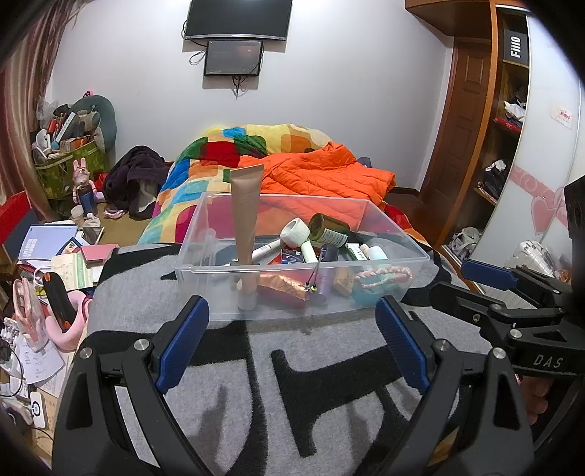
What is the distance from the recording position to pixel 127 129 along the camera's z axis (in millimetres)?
1259

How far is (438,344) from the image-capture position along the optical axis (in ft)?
0.198

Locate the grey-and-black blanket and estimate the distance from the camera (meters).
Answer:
(256, 366), 0.171 meters

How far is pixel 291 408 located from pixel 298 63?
74.58 inches

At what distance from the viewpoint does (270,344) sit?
0.194 metres

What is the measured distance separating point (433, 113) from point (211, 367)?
272.1cm

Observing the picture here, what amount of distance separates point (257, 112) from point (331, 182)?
127.6 centimetres

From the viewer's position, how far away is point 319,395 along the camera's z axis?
0.152 metres

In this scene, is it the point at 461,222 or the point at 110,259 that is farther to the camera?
the point at 461,222

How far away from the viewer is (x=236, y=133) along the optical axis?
0.866 metres

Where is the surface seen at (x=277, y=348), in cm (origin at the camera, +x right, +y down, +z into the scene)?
(-1.4, 10.3, 19.1)

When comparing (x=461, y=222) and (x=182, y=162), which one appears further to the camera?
(x=461, y=222)

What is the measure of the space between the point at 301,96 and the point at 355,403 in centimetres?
185.9

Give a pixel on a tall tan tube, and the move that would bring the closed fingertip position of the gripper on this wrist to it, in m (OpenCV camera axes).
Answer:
(246, 220), offset (-0.035, -0.047, 0.040)

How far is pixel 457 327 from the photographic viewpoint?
0.221 meters

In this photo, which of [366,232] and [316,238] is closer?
[316,238]

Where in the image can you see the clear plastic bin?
(304, 289)

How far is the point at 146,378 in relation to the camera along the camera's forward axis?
0.046 meters

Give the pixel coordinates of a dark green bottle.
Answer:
(327, 229)

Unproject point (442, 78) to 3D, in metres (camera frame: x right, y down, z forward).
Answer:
(1.620, -1.706, 1.555)

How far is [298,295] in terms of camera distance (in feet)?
0.672

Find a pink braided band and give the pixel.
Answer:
[388, 271]
